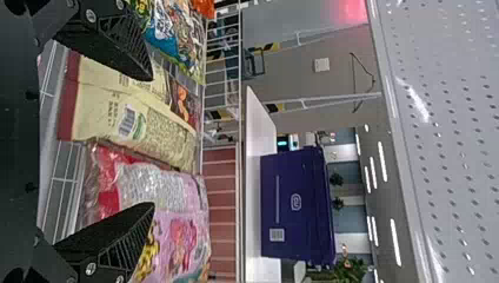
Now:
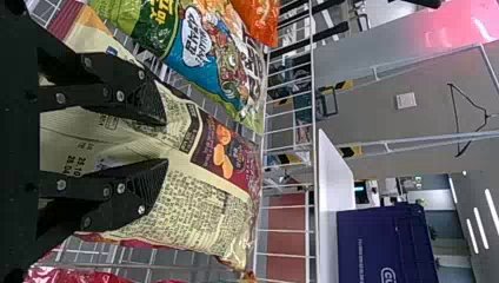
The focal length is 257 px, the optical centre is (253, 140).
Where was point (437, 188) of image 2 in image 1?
[346, 142]
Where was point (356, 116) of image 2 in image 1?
[281, 76]
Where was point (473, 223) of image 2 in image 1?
[369, 169]
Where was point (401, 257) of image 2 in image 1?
[305, 185]
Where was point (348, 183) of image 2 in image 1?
[271, 134]
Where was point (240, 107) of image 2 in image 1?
[190, 66]
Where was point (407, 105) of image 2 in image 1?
[323, 69]
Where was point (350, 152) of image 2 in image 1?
[274, 108]
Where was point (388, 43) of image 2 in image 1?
[311, 10]
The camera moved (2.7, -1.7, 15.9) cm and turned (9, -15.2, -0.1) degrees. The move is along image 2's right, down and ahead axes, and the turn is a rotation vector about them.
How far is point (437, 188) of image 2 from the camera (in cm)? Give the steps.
Same point in image 1: (346, 142)
Lens distortion: small
Without the rotation = (346, 142) rotated by (-9, 15.2, 0.1) degrees = (436, 187)
Shift in x = 436 - 437 = -1 px, too small to triangulate
Depth ~ 941.1 cm
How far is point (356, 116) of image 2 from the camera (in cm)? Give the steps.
Same point in image 1: (281, 76)
Lens distortion: small
Without the rotation = (281, 76) rotated by (-9, 15.2, 0.1) degrees = (352, 115)
Shift in x = 352 - 356 = -4 px, too small to triangulate
Depth ~ 212.8 cm
